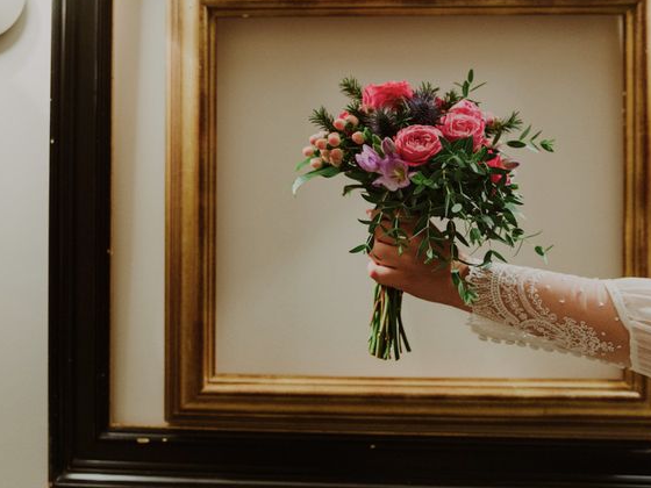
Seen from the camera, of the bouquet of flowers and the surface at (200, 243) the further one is the surface at (200, 243).
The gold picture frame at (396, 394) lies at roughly 86.6 centimeters from the camera.
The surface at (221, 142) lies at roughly 89.3 centimeters from the camera.
